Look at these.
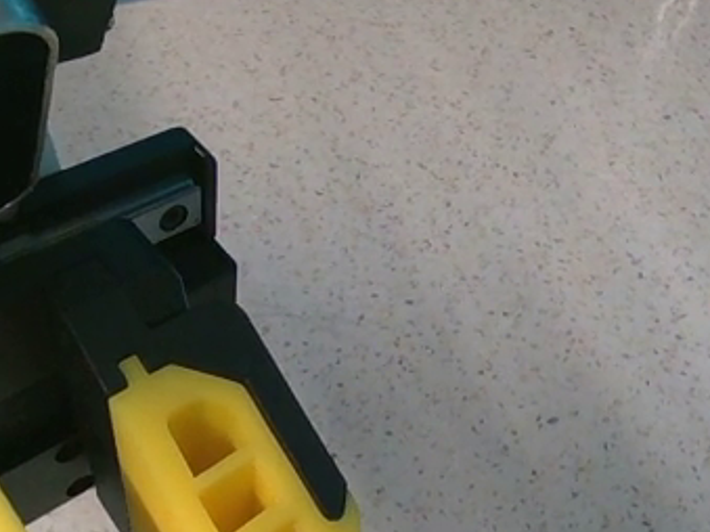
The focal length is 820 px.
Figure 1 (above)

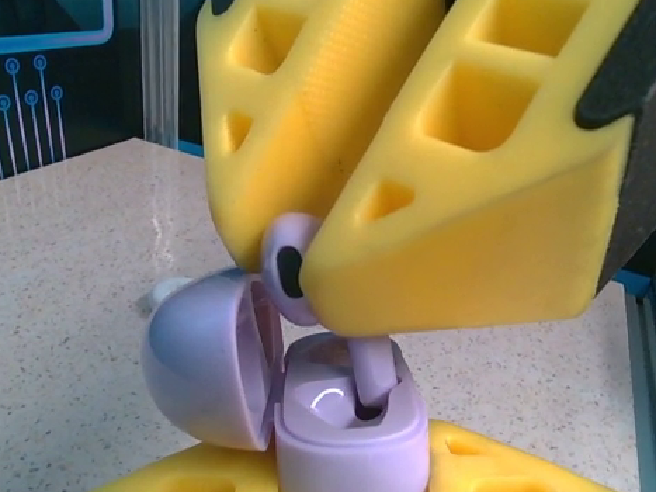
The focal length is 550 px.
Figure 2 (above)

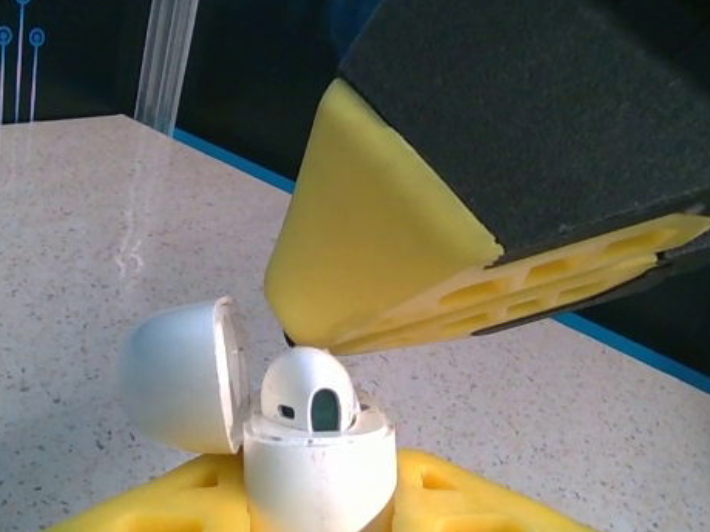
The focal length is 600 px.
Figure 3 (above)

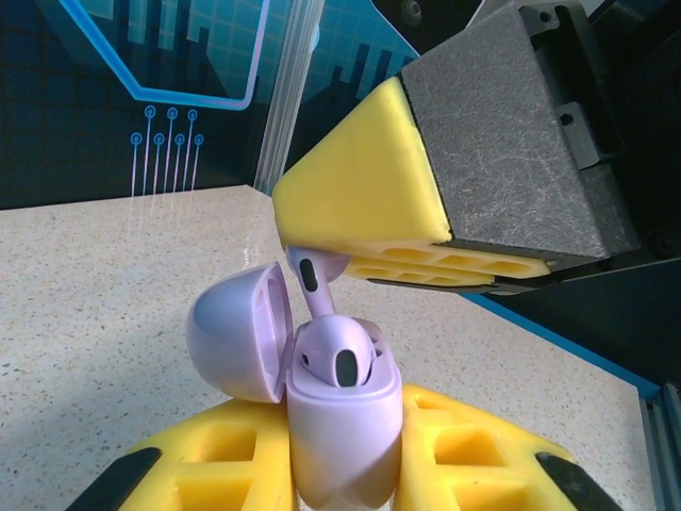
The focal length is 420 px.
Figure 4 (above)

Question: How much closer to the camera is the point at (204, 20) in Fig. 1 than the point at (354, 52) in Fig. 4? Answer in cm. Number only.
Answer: 11.9

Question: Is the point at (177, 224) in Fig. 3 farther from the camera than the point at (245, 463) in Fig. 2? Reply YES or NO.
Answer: YES

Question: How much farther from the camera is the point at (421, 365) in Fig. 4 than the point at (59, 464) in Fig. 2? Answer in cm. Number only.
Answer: 11.2

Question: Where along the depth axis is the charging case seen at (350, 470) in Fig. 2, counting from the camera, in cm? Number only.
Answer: 6.4

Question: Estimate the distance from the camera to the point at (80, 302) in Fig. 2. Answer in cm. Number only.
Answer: 46.5

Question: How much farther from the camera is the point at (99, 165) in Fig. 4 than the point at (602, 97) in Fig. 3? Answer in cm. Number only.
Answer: 48.1

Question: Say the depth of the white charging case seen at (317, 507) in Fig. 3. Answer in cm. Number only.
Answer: 7.1

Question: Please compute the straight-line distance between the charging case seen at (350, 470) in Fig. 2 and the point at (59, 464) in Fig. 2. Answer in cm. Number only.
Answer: 32.5

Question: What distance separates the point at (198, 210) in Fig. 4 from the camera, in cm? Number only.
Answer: 63.7

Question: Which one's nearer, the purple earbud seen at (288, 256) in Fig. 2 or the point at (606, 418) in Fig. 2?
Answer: purple earbud seen at (288, 256) in Fig. 2

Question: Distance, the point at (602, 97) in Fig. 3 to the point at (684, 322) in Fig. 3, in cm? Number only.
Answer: 58.0

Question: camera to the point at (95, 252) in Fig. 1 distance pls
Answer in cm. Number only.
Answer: 13.0

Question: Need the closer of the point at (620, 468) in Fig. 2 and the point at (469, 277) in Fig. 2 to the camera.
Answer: point at (469, 277) in Fig. 2

